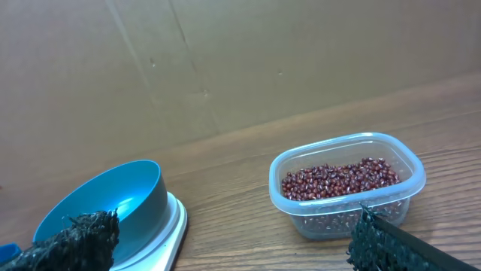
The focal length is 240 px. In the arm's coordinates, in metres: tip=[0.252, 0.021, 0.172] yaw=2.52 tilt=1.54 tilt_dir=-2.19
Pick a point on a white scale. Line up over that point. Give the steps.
White scale: pixel (154, 258)
Spot straight below the gripper: below the image
Error right in the image ~ -0.166 m
Error up in the image ~ 0.139 m
Image right, in the arm's axes = (cos(yaw), sin(yaw)) = (cos(2.52), sin(2.52)) = (-0.813, 0.582)
Image up, in the arm's axes = (-sin(yaw), cos(yaw)) = (-0.582, -0.813)
Move = error right * image right + error up * image up = -0.166 * (-0.813, 0.582) + 0.139 * (-0.582, -0.813) = (0.054, -0.210) m
Goal = tip + move = (0.252, 0.021) + (0.054, -0.210) = (0.306, -0.189) m
Length of the move = sqrt(0.054**2 + (-0.210)**2) = 0.217 m
Lined up already (within 0.02 m)? 0.217 >= 0.02, so no
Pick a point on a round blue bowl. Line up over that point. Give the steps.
Round blue bowl: pixel (128, 189)
Spot straight below the gripper: below the image
Error right in the image ~ -0.233 m
Error up in the image ~ 0.253 m
Image right, in the arm's axes = (cos(yaw), sin(yaw)) = (cos(2.52), sin(2.52)) = (-0.813, 0.582)
Image up, in the arm's axes = (-sin(yaw), cos(yaw)) = (-0.582, -0.813)
Move = error right * image right + error up * image up = -0.233 * (-0.813, 0.582) + 0.253 * (-0.582, -0.813) = (0.042, -0.341) m
Goal = tip + move = (0.252, 0.021) + (0.042, -0.341) = (0.294, -0.320) m
Length of the move = sqrt(0.042**2 + (-0.341)**2) = 0.344 m
Lined up already (within 0.02 m)? 0.344 >= 0.02, so no
